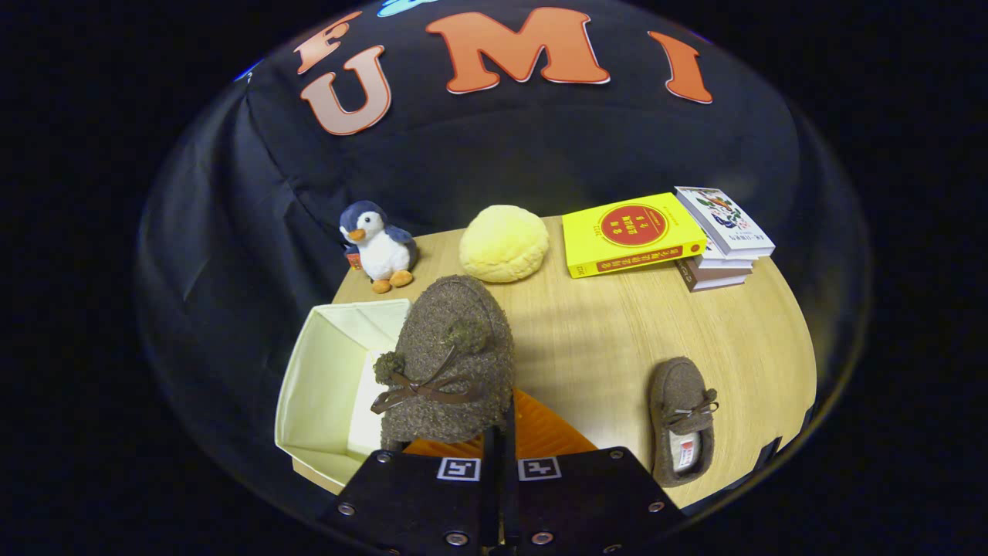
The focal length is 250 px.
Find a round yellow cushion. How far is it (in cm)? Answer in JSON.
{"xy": [504, 242], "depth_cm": 41.3}
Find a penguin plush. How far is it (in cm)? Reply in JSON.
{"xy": [377, 245], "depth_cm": 47.8}
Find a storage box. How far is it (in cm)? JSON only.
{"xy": [324, 386], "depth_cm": 28.9}
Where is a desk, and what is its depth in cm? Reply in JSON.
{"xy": [603, 340], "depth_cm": 36.6}
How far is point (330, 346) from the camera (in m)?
0.318
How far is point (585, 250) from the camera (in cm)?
44.2
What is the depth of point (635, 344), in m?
0.346
